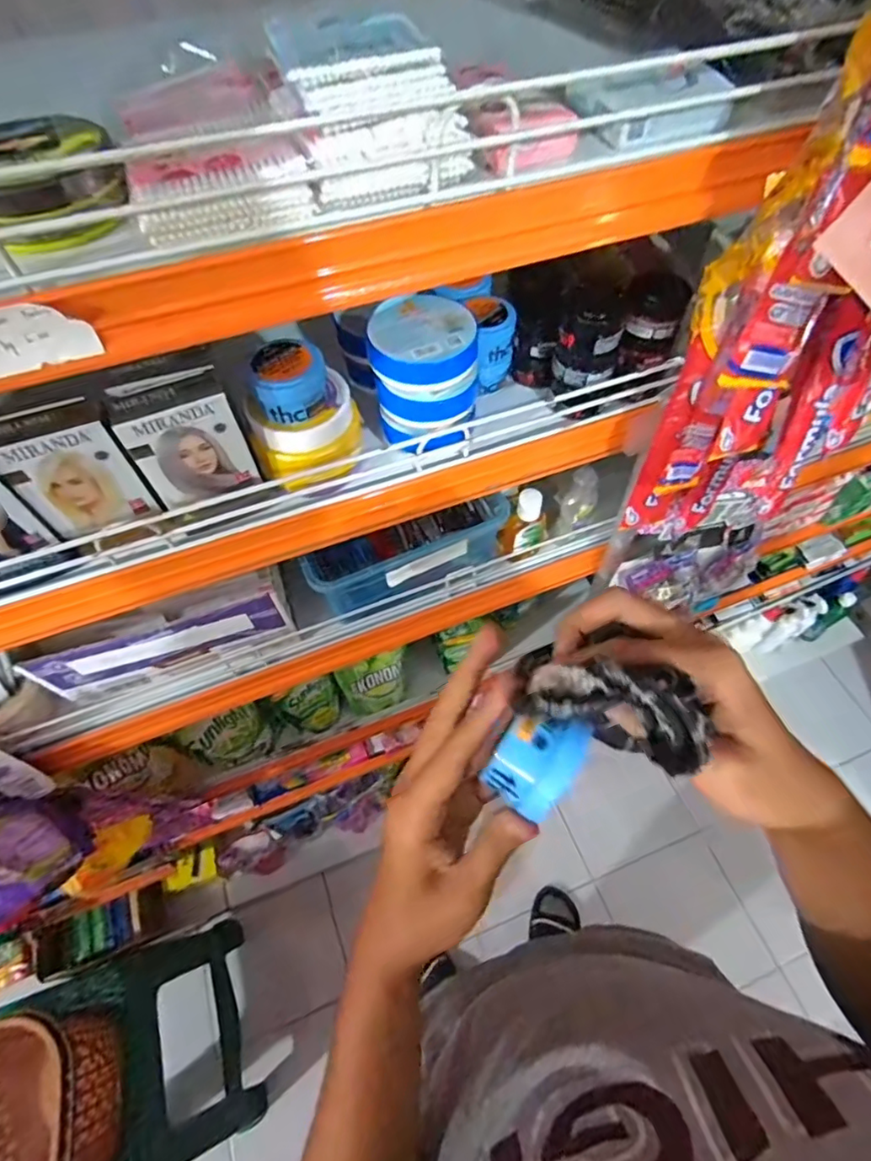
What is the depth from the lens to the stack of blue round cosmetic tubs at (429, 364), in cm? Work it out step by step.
Opposite edges: (422, 293), (422, 453)
True size across the line of sight ≈ 11.9 cm
Size in pixels = 453 - 293 = 160 px
Focal length ≈ 550 px
Distance from the camera = focal length * true size / size in pixels = 550 * 11.9 / 160 = 40.9 cm
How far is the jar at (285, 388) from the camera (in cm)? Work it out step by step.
Opposite edges: (288, 339), (288, 427)
True size across the line of sight ≈ 6.0 cm
Size in pixels = 427 - 339 = 88 px
Distance from the camera = focal length * true size / size in pixels = 550 * 6.0 / 88 = 37.5 cm
